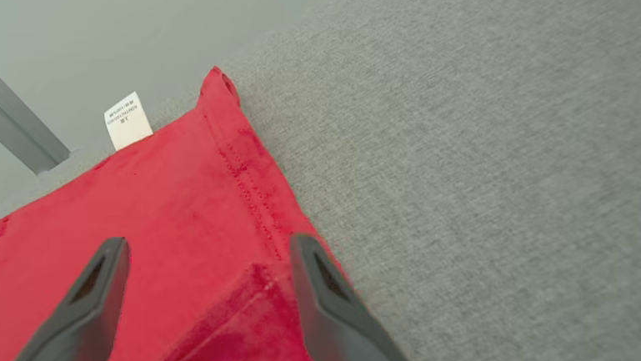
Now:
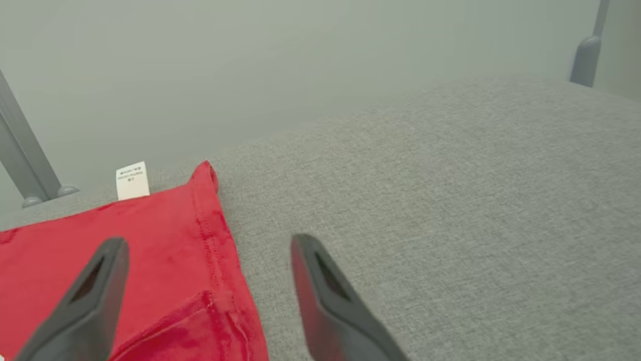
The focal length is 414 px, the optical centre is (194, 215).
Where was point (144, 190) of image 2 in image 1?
[145, 129]
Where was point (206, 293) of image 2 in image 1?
[258, 269]
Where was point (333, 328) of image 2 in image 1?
on the gripper
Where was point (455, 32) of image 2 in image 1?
out of view
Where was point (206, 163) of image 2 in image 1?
[216, 71]
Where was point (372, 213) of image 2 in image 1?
[483, 74]
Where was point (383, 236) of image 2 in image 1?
[517, 103]
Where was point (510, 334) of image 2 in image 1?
out of view
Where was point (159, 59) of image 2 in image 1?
out of view
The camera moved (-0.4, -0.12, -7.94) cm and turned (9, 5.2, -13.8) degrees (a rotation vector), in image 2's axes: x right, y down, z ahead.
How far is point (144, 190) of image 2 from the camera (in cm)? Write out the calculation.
Match in image 1: (145, 129)
Lens distortion: small
With the camera's turn undone = (145, 129) rotated by (-9, -5.2, 13.8) degrees = (122, 180)
Parallax in x = 122 - 144 = -22 px
Pixels from centre = 122 - 194 = -72 px
Depth = (focal length * move right - pixels from centre * move ahead) / parallax = (414 * (-0.4) - (-72) * (-7.94)) / (-22) = (-165.6 - 571.68) / (-22) = -737.28 / (-22) = 33.5 cm
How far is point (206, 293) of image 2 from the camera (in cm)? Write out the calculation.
Match in image 1: (258, 269)
Lens distortion: small
With the camera's turn undone = (258, 269) rotated by (-9, -5.2, 13.8) degrees = (199, 346)
Parallax in y = 346 - 293 = 53 px
Pixels from centre = 346 - 215 = 131 px
Depth = (focal length * move down - pixels from centre * move ahead) / parallax = (414 * (-0.12) - 131 * (-7.94)) / 53 = (-49.68 - (-1040.14)) / 53 = 990.46 / 53 = 18.7 cm
